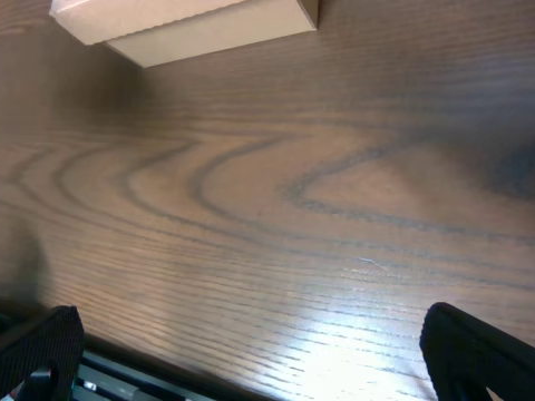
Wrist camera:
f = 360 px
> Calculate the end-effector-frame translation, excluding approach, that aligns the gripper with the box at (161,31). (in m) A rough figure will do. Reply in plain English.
0.08 metres left and 0.07 metres up to line up with the box.
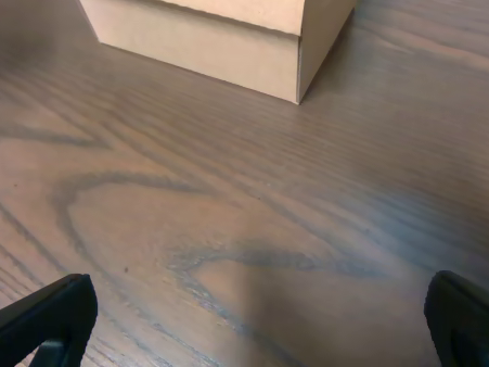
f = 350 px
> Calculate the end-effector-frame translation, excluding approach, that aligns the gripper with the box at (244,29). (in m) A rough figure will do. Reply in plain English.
0.01 metres left and 0.06 metres up to line up with the box.
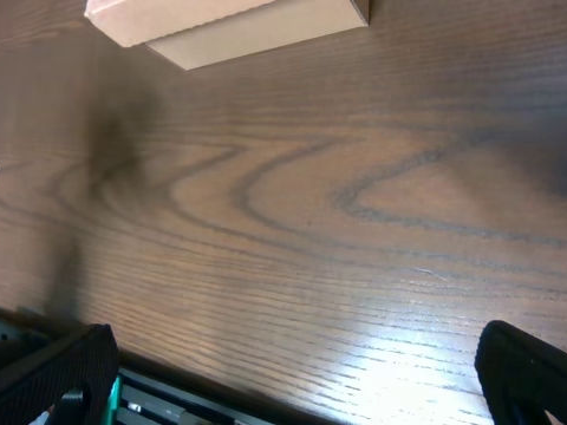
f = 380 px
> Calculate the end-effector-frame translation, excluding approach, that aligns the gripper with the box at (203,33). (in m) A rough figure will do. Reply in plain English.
0.07 metres left and 0.07 metres up to line up with the box.
